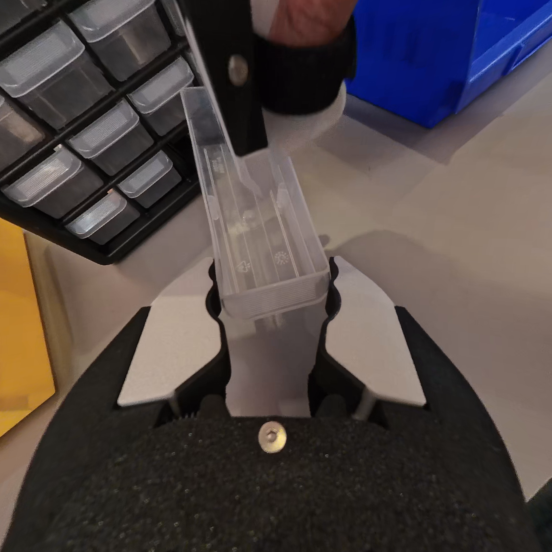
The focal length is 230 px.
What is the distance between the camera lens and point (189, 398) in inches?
2.54

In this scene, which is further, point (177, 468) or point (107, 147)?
point (107, 147)

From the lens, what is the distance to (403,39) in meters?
0.20

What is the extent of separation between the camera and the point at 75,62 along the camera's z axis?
15.8 centimetres

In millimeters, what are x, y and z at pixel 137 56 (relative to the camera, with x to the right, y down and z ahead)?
(-105, -167, 176)

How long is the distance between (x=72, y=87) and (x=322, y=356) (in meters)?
0.24

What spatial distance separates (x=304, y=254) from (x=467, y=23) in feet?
0.64

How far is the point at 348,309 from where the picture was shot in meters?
0.09

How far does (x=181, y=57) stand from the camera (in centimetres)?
19.2

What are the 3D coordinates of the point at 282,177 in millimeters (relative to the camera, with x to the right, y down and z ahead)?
(4, -64, 151)

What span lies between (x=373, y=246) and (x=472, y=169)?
0.12 m

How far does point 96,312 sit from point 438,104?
0.39 meters

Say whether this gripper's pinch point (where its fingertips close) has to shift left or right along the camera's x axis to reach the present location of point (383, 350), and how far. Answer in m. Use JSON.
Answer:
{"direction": "right", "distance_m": 0.035}

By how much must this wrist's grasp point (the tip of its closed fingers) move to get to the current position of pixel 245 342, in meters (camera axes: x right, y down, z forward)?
(-0.024, 0.066, 0.052)

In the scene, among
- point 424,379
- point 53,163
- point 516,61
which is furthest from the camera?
point 516,61

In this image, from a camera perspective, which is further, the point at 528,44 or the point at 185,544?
the point at 528,44

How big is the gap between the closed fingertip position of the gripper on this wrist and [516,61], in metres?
0.28

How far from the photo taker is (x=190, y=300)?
0.305 ft

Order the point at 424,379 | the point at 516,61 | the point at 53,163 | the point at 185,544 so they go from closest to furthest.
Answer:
the point at 185,544 → the point at 424,379 → the point at 53,163 → the point at 516,61

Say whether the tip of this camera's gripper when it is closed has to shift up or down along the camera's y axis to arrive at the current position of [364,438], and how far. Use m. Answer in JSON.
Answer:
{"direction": "down", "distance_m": 0.044}

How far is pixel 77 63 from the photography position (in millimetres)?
159

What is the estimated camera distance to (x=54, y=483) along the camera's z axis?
0.150ft

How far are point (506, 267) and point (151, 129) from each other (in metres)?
0.31

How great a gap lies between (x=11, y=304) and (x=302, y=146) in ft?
1.14

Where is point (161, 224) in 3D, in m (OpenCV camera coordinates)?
(-0.133, -0.060, 0.269)

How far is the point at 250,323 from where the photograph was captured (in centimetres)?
20.1

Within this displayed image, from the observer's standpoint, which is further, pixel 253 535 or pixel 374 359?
pixel 374 359
